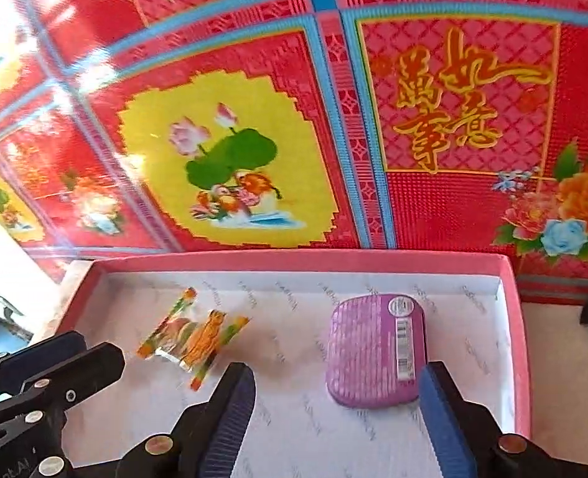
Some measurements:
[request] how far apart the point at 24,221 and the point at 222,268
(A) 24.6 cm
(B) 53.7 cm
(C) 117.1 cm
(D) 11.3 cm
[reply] (A)
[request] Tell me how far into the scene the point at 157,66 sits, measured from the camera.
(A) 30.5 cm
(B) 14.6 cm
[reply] (B)
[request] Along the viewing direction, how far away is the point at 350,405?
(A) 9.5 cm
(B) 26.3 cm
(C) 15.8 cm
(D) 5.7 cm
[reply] (C)
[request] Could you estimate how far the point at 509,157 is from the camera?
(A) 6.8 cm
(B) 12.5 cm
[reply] (B)
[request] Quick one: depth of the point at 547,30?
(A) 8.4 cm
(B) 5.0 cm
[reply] (A)
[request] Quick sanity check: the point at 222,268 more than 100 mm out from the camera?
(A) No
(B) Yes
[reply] (B)
